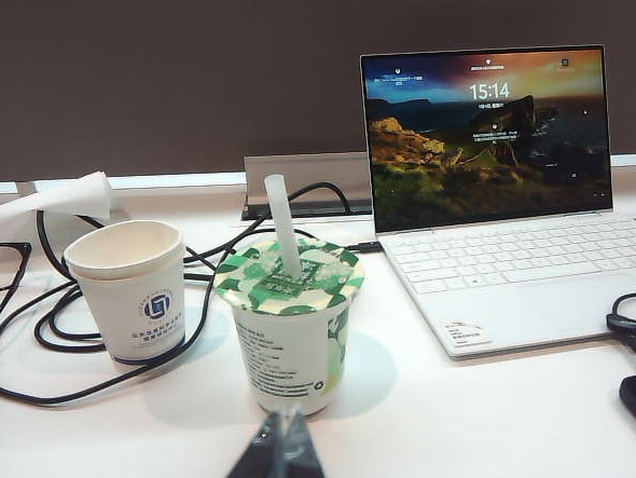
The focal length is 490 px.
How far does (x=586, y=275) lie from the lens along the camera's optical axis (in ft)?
1.477

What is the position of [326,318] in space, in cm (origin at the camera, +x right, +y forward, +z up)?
(0.5, 27.5, -4.5)

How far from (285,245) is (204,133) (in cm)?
45.1

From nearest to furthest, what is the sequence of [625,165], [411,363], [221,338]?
1. [411,363]
2. [221,338]
3. [625,165]

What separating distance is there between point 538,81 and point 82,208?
528 mm

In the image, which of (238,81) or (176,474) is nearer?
(176,474)

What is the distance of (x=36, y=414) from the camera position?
0.334 metres

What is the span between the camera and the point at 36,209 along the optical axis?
513mm

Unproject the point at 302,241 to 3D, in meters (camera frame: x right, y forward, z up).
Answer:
(-0.011, 0.337, -0.001)

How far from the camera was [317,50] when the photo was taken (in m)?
0.646

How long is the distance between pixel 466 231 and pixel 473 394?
0.247 meters

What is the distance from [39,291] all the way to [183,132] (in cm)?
29.9

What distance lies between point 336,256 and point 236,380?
0.121 meters

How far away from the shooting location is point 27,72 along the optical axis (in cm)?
64.3

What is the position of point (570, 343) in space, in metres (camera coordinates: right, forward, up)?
(0.195, 0.374, -0.081)

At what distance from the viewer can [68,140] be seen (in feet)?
2.246

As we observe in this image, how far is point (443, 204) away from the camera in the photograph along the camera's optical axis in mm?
553

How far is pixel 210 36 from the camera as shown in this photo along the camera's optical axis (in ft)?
2.075

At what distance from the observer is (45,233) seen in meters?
0.496

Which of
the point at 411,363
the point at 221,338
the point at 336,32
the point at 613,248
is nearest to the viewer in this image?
the point at 411,363

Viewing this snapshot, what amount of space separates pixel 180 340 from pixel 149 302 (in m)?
0.053

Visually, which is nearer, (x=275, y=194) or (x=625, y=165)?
(x=275, y=194)

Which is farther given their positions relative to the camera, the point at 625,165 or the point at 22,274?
the point at 625,165
